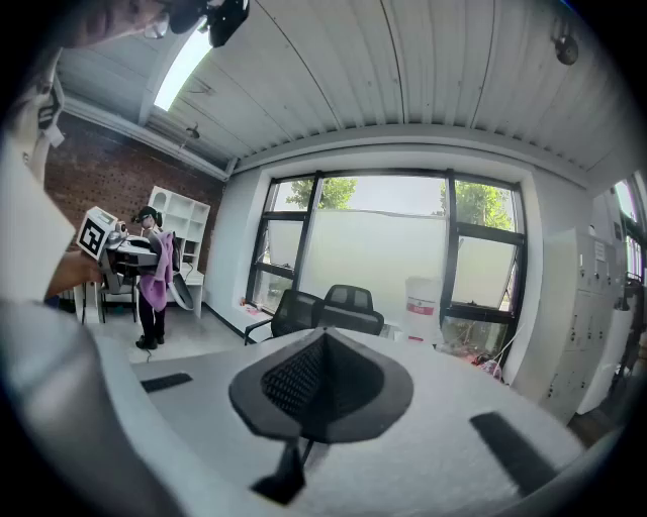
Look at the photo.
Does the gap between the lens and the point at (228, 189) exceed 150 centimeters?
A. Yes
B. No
A
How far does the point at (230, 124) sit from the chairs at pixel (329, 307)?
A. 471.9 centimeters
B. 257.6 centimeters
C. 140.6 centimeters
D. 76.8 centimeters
B
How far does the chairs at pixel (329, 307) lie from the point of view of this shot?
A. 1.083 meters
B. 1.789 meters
A
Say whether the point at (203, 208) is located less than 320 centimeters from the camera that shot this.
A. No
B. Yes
B
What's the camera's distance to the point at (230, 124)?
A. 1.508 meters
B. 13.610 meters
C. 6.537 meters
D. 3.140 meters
A
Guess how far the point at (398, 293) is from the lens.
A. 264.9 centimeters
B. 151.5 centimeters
B
